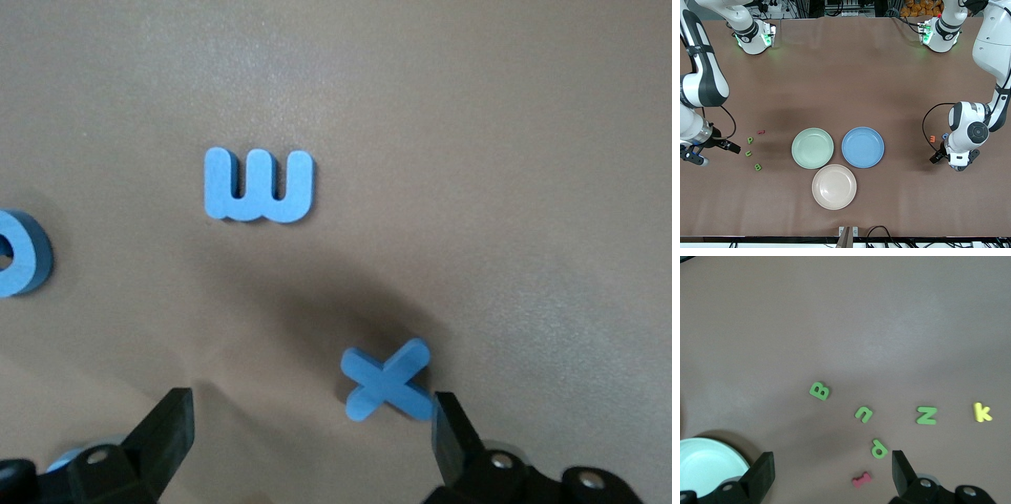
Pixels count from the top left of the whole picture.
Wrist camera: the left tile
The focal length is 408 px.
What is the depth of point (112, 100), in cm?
14.2
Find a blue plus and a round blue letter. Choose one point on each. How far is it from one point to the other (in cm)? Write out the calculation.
Blue plus: pixel (389, 380), depth ≈ 14.6 cm
Round blue letter: pixel (16, 254), depth ≈ 14.4 cm
Gap across the image ≈ 14.1 cm
Depth gap = 14.6 − 14.4 = 0.2 cm
Distance = √(gap across the image² + depth gap²) = √(14.1² + 0.2²) = 14.1 cm
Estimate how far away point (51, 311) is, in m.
0.154
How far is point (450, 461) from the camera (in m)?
0.125
